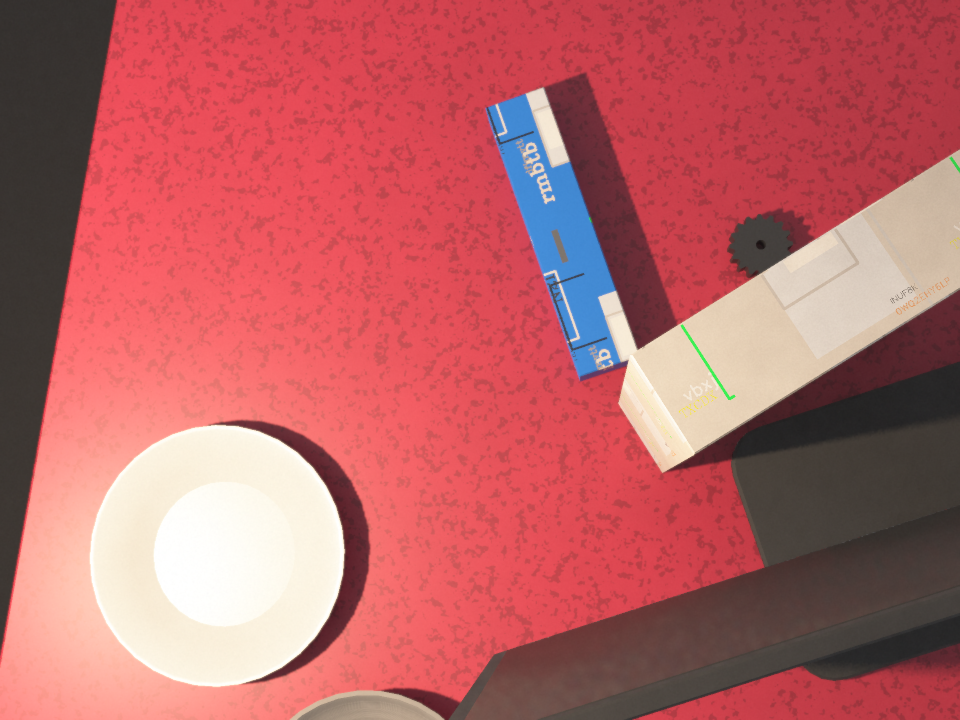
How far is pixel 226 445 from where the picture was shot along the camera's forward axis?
3.002ft

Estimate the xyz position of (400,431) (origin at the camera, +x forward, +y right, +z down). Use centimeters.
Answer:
(92.4, -5.4, 4.8)

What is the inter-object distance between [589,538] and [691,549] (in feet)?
0.221

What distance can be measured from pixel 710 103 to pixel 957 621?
37.7 cm

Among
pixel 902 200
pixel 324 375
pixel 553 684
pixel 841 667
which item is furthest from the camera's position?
pixel 324 375

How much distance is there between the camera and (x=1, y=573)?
156.8cm

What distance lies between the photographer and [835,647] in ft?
1.484

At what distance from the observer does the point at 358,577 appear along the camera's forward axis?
915 millimetres

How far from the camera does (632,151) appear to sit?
932 millimetres

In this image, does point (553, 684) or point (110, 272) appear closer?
point (553, 684)

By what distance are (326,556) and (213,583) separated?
82 mm

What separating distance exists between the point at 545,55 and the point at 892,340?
30.4cm

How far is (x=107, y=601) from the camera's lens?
0.905 metres

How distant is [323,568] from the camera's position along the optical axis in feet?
2.958

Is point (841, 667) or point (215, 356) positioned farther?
point (215, 356)

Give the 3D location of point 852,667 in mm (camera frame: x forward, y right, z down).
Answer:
(873, 238, 197)

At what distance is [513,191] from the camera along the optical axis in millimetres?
933
